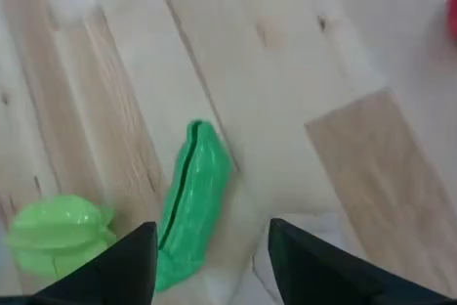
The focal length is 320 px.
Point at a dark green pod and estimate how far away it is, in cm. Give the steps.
Pixel: (193, 204)
Edge pixels: (171, 287), (214, 129)
Size in pixels = √((214 - 171)² + (287 - 129)²) = 164 px
Real size ≈ 8.7 cm
Distance from the camera = focal length × real size / size in pixels = 320 × 8.7 / 164 = 17.0 cm
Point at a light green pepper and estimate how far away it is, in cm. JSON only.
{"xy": [57, 235], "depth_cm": 17.5}
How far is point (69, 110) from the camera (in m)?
0.230
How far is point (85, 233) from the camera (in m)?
0.175
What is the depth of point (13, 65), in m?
0.252
